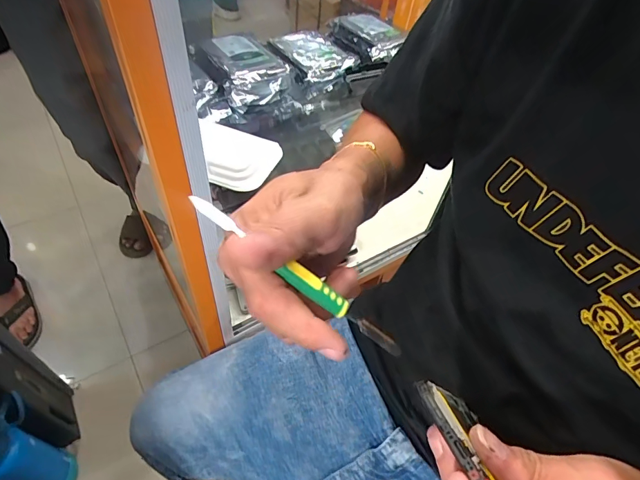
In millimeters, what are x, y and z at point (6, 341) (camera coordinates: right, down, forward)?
(-541, 175, 671)

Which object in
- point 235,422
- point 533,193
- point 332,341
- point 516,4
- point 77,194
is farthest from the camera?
point 77,194

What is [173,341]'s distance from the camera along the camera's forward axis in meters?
1.036

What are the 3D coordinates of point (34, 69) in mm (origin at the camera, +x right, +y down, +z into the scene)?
(-462, -276, 629)

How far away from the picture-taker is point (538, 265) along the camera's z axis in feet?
0.844

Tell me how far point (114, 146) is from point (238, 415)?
0.593 meters

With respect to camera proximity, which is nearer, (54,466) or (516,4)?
(516,4)

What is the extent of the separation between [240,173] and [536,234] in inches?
14.32

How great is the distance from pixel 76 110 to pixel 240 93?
31.7cm

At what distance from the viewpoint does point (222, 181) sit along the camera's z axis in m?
0.505

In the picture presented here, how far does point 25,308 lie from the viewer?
98.0 centimetres

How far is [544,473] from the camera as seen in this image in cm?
18.2

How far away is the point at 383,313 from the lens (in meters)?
0.434

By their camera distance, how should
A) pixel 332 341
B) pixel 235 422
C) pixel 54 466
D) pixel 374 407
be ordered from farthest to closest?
pixel 54 466 > pixel 235 422 > pixel 374 407 > pixel 332 341

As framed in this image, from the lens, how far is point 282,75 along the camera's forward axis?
0.669 meters

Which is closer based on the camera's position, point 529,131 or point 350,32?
point 529,131

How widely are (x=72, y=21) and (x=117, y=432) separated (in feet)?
2.680

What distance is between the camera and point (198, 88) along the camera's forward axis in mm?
602

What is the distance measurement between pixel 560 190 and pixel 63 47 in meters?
0.692

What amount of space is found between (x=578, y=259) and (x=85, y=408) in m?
1.039

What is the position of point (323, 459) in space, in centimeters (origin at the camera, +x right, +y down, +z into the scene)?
(0.3, 22.3, 39.6)

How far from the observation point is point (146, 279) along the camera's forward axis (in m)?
1.124
